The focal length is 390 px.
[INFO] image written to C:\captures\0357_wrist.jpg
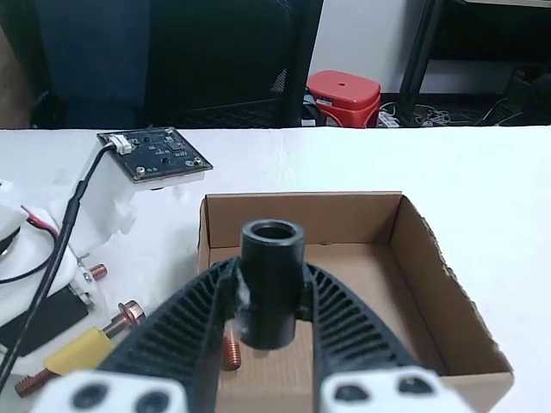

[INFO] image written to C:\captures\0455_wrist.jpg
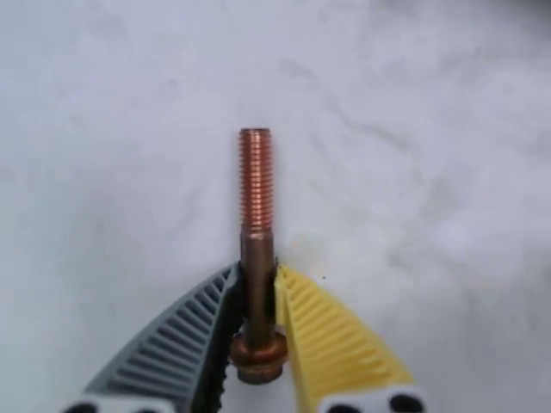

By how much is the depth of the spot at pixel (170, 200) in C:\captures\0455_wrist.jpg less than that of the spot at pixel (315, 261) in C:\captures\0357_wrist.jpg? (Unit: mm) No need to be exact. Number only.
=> 165
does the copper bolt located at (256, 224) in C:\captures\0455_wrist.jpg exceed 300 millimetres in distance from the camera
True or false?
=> false
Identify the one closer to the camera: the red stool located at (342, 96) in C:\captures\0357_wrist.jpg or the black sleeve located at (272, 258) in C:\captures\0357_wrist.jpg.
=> black sleeve
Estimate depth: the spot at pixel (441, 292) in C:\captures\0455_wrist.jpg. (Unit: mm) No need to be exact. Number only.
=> 121
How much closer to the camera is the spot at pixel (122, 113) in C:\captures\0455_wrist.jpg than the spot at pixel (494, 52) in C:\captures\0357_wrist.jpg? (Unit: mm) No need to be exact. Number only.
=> 1480
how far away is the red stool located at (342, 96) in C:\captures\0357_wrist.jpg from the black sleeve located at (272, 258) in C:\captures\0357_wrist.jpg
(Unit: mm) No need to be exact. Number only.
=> 1181
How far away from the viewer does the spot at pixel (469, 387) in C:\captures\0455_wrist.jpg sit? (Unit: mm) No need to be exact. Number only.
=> 128
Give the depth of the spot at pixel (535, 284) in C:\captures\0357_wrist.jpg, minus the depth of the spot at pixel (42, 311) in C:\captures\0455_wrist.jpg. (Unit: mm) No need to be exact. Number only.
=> 145
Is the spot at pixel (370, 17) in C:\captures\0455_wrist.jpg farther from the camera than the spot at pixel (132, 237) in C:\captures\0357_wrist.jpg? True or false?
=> false
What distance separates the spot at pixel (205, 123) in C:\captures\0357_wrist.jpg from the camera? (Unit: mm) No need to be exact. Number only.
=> 642
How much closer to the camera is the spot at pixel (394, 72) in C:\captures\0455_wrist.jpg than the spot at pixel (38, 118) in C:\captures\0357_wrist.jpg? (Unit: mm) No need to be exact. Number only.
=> 561
